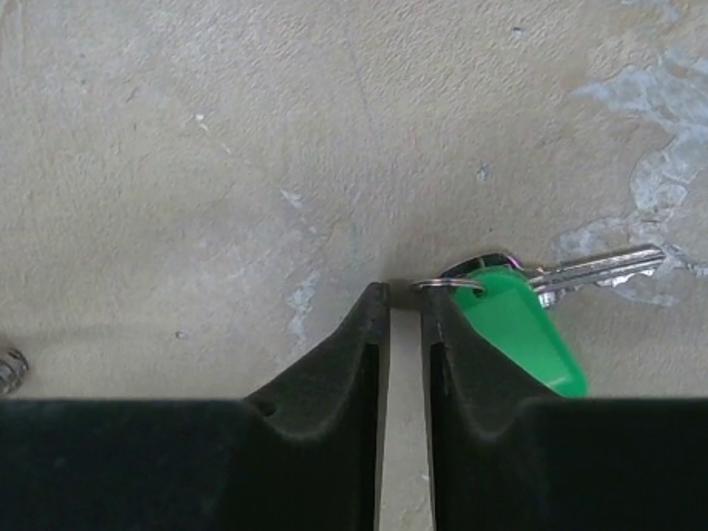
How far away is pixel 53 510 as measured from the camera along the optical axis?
1.31 inches

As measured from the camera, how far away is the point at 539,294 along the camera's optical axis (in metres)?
0.15

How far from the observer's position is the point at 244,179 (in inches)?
5.84

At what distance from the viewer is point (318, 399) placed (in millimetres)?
81

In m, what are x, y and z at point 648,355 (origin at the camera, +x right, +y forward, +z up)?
(0.075, 0.149, -0.023)

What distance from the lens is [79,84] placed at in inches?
5.74

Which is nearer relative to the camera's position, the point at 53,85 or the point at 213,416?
the point at 213,416

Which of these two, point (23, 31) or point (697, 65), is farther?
point (23, 31)

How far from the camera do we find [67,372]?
0.18m

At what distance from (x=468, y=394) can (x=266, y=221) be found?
8.5 centimetres

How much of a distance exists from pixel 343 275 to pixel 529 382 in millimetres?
76

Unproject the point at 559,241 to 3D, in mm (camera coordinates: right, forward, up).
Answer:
(49, 140, 6)

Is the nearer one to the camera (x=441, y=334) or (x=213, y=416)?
(x=213, y=416)

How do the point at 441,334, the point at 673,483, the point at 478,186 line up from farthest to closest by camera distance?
the point at 478,186
the point at 441,334
the point at 673,483

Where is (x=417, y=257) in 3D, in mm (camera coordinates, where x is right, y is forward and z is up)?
(16, 149, 2)

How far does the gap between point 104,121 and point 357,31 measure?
65mm

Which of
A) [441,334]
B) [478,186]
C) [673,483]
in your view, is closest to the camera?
[673,483]

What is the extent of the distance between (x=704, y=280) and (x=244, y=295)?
0.12 m

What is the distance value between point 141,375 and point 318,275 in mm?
63

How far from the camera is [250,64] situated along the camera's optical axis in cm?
13.6

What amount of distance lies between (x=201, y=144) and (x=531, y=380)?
0.320 ft

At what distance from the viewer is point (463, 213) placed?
142 millimetres

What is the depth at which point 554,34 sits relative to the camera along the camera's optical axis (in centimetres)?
12.2
